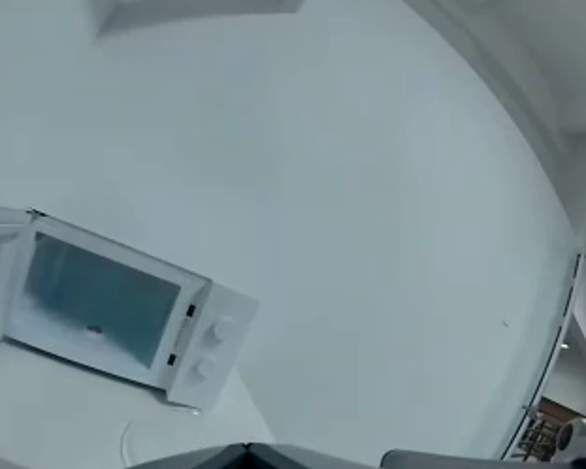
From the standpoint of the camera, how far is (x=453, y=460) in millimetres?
114

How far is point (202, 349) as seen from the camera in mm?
445

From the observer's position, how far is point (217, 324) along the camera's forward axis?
0.45 metres

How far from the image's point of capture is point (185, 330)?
0.46 m

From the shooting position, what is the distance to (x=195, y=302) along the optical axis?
469mm

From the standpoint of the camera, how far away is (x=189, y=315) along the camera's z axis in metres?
0.47

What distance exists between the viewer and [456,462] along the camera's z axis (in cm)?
11.2

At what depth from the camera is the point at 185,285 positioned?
46.6 centimetres

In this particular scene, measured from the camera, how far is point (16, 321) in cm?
34.8
